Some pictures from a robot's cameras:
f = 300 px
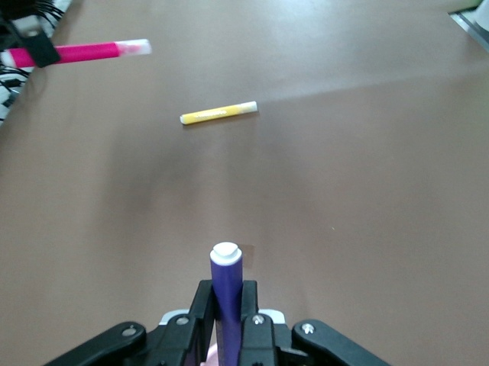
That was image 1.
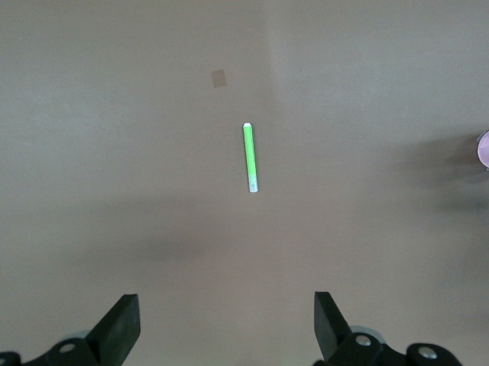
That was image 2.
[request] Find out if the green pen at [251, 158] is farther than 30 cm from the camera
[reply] Yes
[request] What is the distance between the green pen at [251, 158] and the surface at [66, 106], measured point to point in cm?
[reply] 36.6 cm
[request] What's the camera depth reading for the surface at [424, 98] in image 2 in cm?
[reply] 55.1 cm
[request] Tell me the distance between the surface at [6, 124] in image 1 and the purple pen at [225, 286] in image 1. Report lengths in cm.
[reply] 67.0 cm
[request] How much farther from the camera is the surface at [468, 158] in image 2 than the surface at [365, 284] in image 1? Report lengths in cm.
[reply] 24.3 cm
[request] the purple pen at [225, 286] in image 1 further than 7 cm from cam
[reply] Yes
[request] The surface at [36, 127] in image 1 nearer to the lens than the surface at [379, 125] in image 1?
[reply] No
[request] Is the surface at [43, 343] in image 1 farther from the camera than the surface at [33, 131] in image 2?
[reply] No
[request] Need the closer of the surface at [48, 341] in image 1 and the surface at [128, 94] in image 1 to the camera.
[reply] The surface at [48, 341] in image 1
